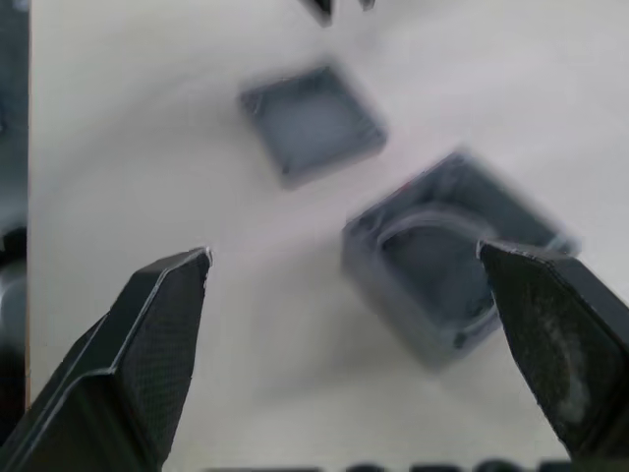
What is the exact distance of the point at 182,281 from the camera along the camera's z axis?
0.270ft

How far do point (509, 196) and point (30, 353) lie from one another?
0.799ft

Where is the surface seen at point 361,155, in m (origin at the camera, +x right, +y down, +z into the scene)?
(0.029, -0.051, 0.248)

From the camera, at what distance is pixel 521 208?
0.174 metres

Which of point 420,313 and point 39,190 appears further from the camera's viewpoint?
point 39,190

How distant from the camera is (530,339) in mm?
81

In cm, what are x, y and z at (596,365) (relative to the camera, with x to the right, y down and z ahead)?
(4.5, 2.1, 6.2)

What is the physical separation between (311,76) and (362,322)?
187 millimetres

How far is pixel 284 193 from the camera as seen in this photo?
0.235m

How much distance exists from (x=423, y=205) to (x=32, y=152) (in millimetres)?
260

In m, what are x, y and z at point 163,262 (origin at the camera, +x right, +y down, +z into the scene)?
(-0.034, 0.006, 0.084)

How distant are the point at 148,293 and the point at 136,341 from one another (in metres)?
0.010

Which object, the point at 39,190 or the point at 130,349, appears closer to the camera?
the point at 130,349

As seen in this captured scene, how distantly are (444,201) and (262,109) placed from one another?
0.476ft

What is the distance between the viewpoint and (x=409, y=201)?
18.6cm

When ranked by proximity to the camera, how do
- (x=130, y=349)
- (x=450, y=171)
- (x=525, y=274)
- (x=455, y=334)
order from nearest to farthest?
1. (x=130, y=349)
2. (x=525, y=274)
3. (x=455, y=334)
4. (x=450, y=171)

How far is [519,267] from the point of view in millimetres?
85

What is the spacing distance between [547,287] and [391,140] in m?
0.194

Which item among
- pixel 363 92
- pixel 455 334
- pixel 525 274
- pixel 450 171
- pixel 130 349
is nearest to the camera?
pixel 130 349

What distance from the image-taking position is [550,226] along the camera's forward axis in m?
0.169

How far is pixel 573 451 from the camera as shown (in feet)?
0.224

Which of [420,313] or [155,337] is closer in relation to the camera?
[155,337]

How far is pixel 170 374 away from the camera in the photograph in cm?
7.3
